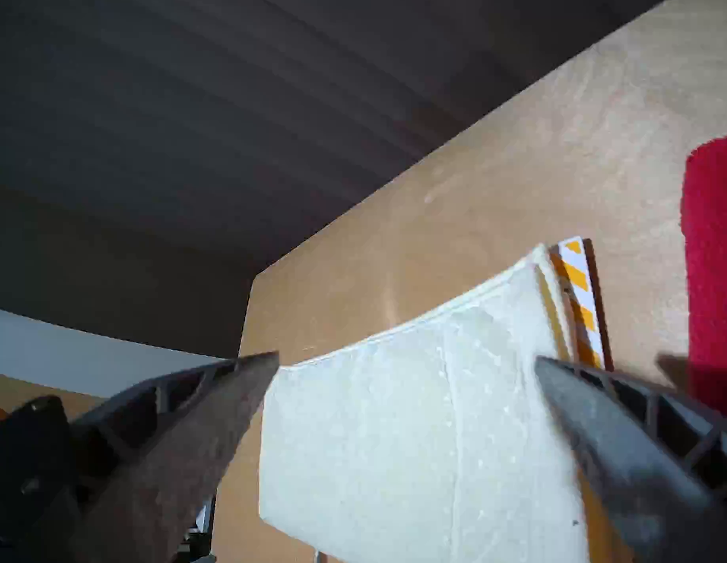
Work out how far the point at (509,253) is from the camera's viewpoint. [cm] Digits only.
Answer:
22.8
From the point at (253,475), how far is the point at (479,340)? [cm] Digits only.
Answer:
41.2
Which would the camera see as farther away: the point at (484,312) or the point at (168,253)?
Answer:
point at (168,253)
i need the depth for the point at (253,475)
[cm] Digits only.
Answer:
49.5
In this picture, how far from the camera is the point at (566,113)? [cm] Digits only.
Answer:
21.2
